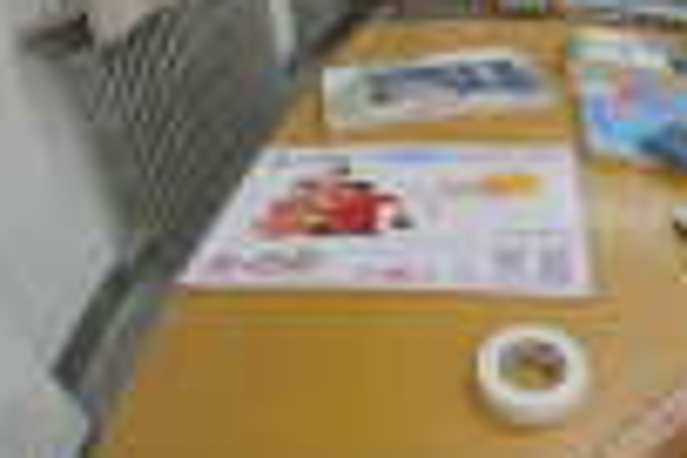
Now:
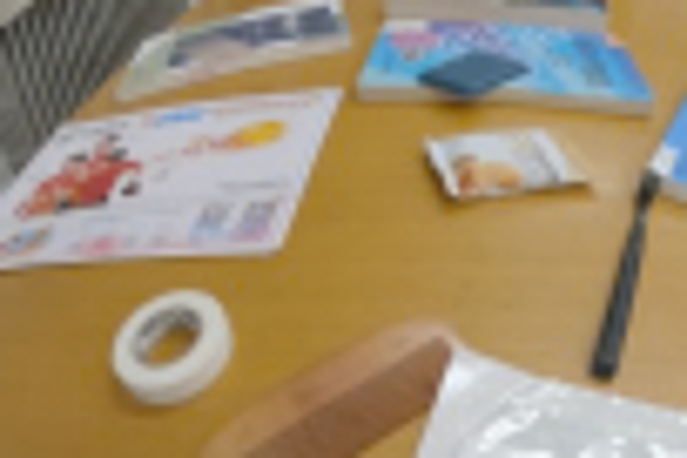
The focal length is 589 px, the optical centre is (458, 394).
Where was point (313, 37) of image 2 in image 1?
[517, 90]
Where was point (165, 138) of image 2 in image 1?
[409, 175]
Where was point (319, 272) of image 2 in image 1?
[631, 317]
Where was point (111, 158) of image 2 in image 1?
[355, 188]
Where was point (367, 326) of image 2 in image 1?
[686, 364]
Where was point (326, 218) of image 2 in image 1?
[616, 270]
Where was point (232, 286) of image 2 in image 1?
[558, 324]
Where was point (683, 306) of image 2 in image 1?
out of view
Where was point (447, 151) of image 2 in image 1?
out of view
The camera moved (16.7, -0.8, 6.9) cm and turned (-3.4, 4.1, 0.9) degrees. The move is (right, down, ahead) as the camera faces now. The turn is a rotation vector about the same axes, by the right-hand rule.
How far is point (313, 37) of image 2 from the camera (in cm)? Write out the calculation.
Same point in image 1: (517, 90)
Lens distortion: too large to triangulate
Depth by eye ≈ 51.6 cm
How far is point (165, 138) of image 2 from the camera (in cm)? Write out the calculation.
Same point in image 1: (409, 175)
Lens distortion: too large to triangulate
Depth by eye ≈ 42.3 cm
